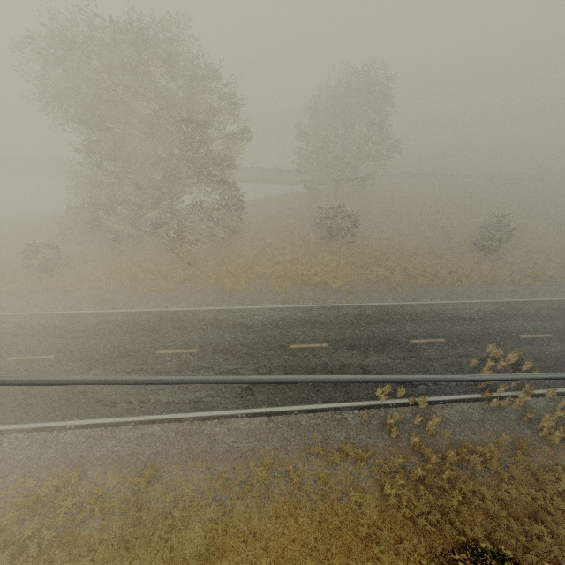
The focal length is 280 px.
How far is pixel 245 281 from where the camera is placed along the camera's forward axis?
21656 millimetres

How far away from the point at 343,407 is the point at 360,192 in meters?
31.4

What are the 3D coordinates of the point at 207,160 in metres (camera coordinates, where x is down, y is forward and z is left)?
(-7.46, 17.23, 4.60)

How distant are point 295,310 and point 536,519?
14051mm

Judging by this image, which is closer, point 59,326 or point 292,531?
point 292,531

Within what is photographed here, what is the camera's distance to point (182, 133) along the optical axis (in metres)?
16.6

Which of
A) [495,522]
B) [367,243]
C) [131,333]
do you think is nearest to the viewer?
[495,522]

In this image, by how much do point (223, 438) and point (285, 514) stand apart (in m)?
3.74

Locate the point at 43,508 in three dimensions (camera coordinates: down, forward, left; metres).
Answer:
(8.15, 10.16, 8.59)

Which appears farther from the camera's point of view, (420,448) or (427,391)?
(427,391)

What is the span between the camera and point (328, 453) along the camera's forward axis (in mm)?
11695

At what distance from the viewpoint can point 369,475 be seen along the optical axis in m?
11.6

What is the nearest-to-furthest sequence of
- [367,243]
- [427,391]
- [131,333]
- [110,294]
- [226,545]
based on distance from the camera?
[226,545] → [427,391] → [131,333] → [110,294] → [367,243]

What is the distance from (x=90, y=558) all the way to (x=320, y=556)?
24.4 ft

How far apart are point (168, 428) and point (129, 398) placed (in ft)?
8.29

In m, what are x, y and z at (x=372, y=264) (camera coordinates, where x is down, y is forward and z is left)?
(-1.55, 24.14, -7.73)

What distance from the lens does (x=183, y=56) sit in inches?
778

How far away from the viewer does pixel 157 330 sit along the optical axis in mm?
16812

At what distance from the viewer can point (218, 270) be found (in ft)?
72.8

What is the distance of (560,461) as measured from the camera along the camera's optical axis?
40.5 feet

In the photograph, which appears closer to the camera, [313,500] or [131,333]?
[313,500]

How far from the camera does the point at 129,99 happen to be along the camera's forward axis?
15.3m
